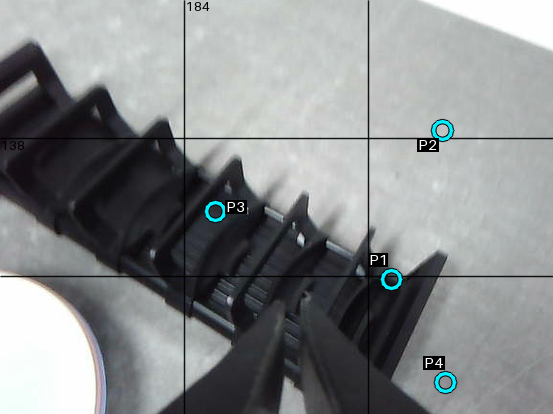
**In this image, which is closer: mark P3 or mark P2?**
Mark P3.

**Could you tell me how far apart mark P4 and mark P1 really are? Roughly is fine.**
~86 mm.

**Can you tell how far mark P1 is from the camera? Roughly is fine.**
~346 mm.

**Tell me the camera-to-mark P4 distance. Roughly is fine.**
~325 mm.

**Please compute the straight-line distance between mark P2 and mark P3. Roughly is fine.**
~260 mm.

